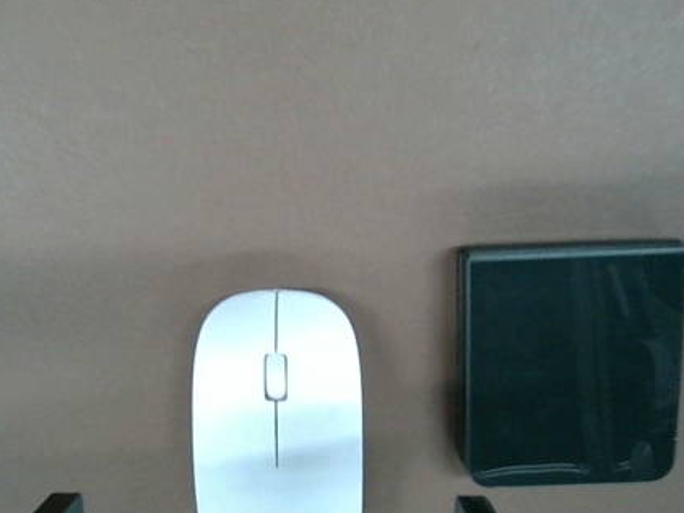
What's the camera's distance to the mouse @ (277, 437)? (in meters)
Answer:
0.203 m
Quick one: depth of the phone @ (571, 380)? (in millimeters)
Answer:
214 mm
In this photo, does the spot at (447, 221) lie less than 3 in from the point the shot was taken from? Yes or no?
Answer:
no
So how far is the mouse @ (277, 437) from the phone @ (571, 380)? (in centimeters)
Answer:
10.1 cm
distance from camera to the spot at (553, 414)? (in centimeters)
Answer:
21.6 cm
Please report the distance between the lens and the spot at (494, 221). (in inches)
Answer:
8.6 in
